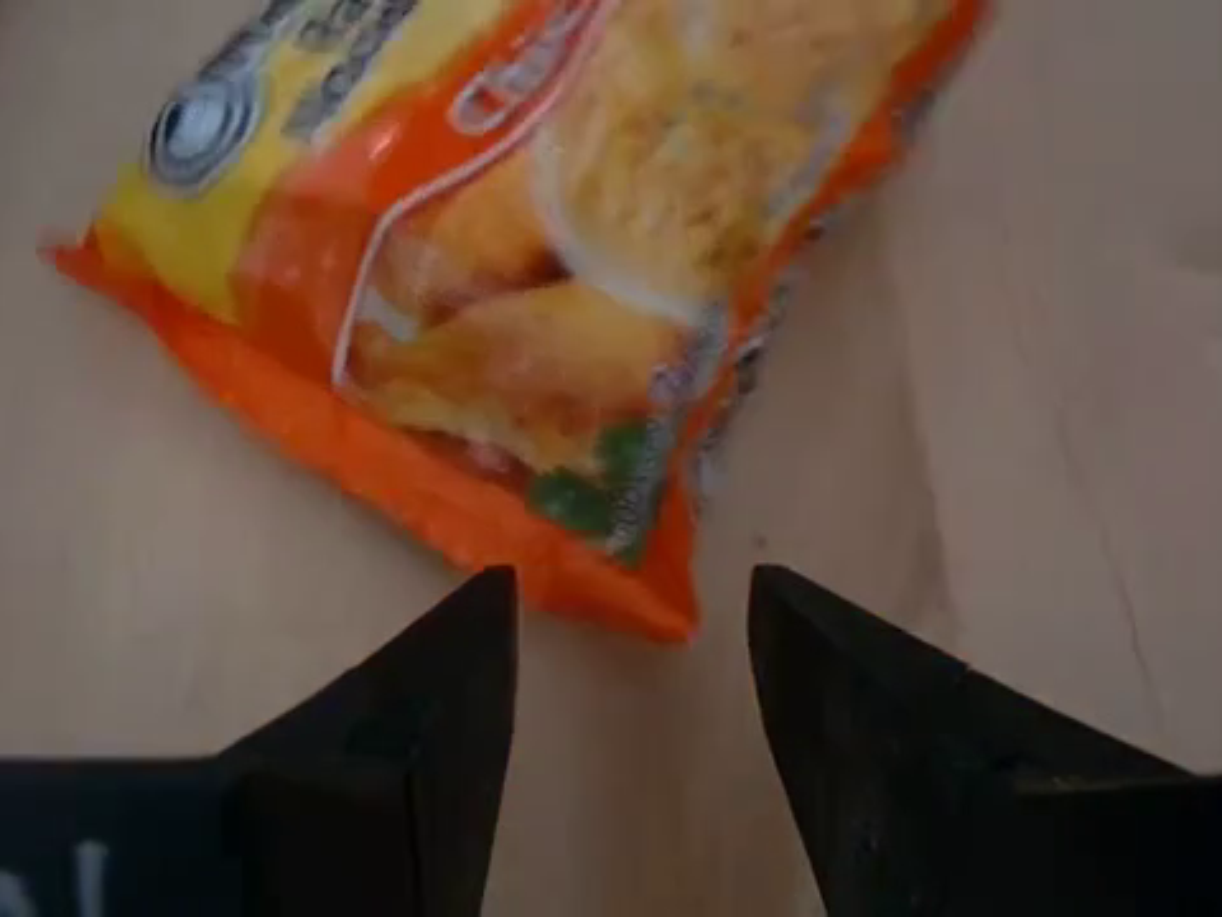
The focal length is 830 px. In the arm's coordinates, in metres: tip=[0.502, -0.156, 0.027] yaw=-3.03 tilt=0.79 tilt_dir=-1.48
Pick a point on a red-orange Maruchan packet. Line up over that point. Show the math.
Red-orange Maruchan packet: at (449, 233)
Where the gripper would land: (647, 610)
Offset right in the image ≈ -0.027 m
Offset up in the image ≈ 0.046 m
Image right, in the arm's axes = (cos(yaw), sin(yaw)) = (cos(-3.03), sin(-3.03)) = (-0.994, -0.111)
Image up, in the arm's axes = (-sin(yaw), cos(yaw)) = (0.111, -0.994)
Move = offset right × image right + offset up × image up = -0.027 × (-0.994, -0.111) + 0.046 × (0.111, -0.994) = (0.032, -0.043) m
New position = tip + move = (0.502, -0.156) + (0.032, -0.043) = (0.534, -0.199) m
Length of the move = √(0.032² + (-0.043)²) = 0.054 m
Already lined up (within 0.02 m)? 0.054 ≥ 0.02, so no
